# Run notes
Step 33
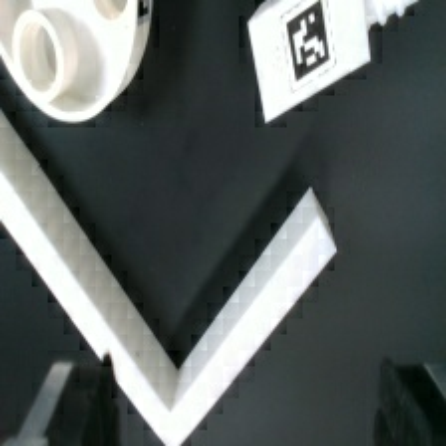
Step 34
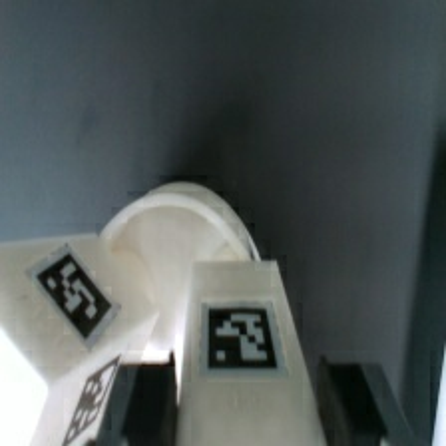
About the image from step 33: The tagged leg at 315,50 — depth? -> around 18.4 centimeters
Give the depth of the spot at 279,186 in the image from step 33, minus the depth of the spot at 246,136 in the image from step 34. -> 8.0 centimeters
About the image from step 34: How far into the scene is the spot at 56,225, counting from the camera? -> around 17.4 centimeters
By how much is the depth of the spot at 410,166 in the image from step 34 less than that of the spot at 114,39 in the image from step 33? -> 5.4 centimeters
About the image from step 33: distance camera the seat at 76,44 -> around 21.4 centimeters
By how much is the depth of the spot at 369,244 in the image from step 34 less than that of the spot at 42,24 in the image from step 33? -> 3.4 centimeters
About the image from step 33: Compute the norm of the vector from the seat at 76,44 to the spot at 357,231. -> around 21.9 centimeters
